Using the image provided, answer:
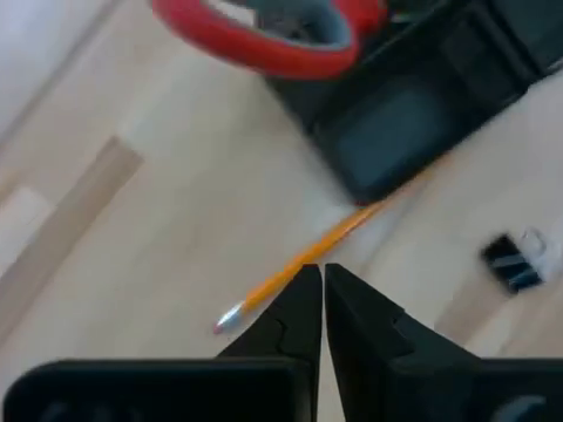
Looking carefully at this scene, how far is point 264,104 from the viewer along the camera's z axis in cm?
22.8

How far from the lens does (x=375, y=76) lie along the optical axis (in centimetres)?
22.9

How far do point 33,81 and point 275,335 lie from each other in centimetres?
23.5

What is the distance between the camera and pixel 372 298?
81mm

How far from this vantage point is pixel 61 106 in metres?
0.223

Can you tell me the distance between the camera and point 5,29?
0.223m

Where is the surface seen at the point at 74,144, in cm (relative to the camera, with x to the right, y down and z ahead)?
(-12.1, -3.9, 22.2)

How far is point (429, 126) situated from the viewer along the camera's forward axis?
0.229m

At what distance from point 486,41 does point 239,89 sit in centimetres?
15.5

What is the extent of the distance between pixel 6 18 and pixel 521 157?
32.1cm

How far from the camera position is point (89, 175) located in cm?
22.2

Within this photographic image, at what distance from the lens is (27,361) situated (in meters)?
0.216

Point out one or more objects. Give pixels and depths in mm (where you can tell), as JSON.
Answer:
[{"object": "orange pencil", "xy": [296, 266]}, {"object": "binder clip", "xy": [514, 259], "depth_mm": 226}]

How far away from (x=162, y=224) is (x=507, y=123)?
220 mm

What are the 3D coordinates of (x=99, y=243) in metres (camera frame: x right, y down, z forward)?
(-0.105, 0.019, 0.220)
